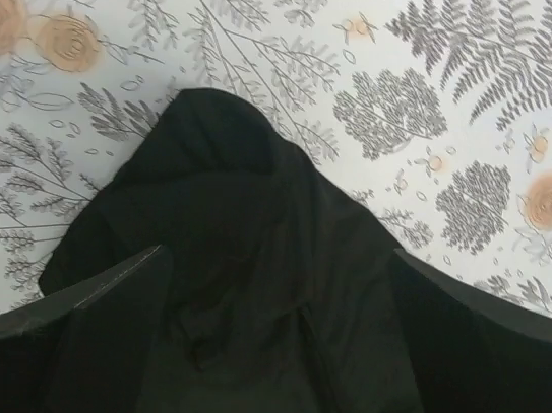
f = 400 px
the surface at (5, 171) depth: 20.5 centimeters
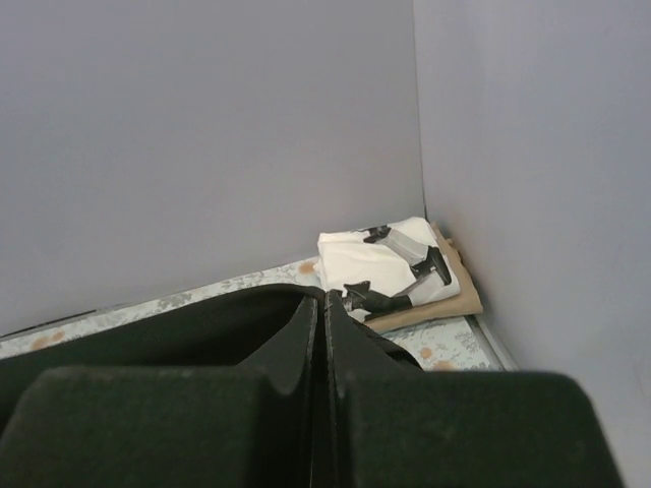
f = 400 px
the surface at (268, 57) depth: 65.2 centimeters
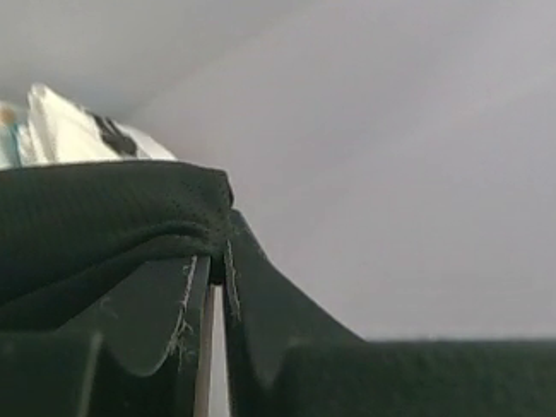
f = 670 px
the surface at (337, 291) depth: 91.5 centimeters
